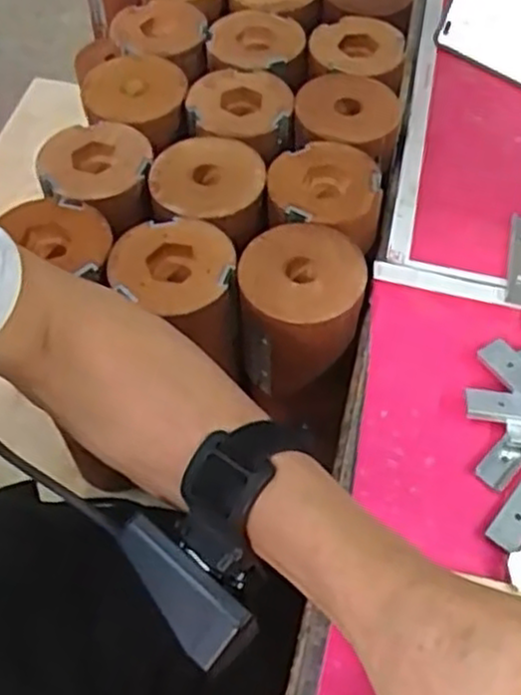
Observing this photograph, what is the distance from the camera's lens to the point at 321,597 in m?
0.284

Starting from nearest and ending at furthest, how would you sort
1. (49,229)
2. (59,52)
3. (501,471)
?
1. (501,471)
2. (49,229)
3. (59,52)

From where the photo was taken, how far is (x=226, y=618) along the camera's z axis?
311mm

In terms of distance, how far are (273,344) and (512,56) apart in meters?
0.334

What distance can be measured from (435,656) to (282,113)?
0.408m

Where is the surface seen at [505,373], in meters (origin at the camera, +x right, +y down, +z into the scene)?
(0.144, 0.015, 0.433)

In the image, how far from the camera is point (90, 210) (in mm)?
489

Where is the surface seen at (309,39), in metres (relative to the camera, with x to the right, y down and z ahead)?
(0.039, -0.248, 0.592)

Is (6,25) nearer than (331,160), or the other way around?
(331,160)

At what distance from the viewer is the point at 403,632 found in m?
0.249

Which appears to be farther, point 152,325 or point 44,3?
point 44,3

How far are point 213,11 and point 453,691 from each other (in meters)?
0.561

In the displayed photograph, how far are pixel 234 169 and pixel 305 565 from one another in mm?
303

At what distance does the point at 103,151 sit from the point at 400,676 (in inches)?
15.89

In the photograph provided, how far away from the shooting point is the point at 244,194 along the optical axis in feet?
1.624

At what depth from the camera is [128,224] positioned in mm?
492

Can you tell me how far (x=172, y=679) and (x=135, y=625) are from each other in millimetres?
40

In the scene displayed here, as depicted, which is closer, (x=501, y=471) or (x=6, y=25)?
(x=501, y=471)

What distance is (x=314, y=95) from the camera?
55.3 centimetres

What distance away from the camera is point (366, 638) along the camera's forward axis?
10.30 inches

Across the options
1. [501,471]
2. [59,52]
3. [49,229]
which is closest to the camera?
[501,471]

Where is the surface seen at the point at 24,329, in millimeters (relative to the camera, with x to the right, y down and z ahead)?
(-112, -9, 360)

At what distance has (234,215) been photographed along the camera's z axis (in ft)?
1.593
